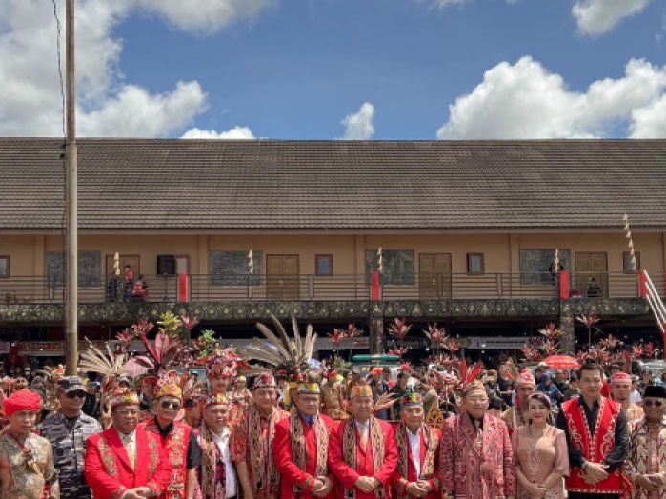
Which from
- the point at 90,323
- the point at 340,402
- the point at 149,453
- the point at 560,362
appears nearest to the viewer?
the point at 149,453

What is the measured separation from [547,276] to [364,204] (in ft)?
19.4

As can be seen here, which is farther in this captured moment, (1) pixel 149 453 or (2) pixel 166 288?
(2) pixel 166 288

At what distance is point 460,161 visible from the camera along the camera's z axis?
30974 mm

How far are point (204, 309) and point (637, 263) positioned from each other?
13.2 m

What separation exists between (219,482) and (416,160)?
2513 cm

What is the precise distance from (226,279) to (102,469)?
20.0 m

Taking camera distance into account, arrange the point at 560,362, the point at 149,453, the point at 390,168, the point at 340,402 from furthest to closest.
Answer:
the point at 390,168 > the point at 560,362 > the point at 340,402 > the point at 149,453

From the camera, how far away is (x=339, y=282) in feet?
85.7

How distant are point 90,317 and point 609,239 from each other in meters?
15.3

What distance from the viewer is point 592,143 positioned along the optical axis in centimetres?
3330

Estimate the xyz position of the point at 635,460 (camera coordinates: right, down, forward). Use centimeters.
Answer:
(231, 161, 666)

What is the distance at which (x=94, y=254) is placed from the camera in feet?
85.4

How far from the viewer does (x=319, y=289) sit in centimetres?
2597

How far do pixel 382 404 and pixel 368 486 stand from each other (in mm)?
2081

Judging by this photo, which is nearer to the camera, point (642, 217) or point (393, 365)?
point (393, 365)

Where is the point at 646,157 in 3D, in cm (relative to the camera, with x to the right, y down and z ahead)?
(1129, -331, 3187)

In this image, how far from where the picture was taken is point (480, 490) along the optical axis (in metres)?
6.51

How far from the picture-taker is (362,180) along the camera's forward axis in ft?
95.4

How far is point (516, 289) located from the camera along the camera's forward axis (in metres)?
26.2

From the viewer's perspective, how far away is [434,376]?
1244cm

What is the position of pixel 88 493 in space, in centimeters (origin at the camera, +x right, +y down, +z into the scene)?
(-168, 167, 603)
